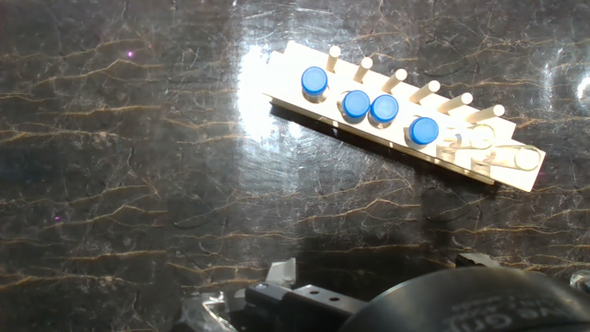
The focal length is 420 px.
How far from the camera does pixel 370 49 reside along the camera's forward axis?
0.421 meters

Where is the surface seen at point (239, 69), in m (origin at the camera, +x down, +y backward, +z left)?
(-0.100, -0.422, 0.063)

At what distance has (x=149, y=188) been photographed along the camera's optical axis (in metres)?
0.425

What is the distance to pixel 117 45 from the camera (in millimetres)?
423

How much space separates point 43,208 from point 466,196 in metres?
0.429

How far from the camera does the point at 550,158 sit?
0.423 m

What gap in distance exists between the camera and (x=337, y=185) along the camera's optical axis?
425 mm

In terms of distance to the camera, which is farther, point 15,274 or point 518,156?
point 15,274

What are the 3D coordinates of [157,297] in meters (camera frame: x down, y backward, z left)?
(0.131, -0.427, 0.146)

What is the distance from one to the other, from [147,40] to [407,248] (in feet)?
1.109

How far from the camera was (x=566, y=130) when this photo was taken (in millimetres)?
422

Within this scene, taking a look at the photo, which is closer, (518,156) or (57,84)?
(518,156)

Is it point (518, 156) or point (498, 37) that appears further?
point (498, 37)

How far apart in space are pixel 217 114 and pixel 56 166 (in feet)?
0.560

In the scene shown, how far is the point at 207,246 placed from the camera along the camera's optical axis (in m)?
0.426

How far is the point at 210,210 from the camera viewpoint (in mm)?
425

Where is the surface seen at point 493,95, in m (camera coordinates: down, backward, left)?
(-0.074, -0.422, -0.194)

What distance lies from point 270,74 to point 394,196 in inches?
7.13

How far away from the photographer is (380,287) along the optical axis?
42.9 centimetres

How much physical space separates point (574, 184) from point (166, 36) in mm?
439

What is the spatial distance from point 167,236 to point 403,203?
0.796ft
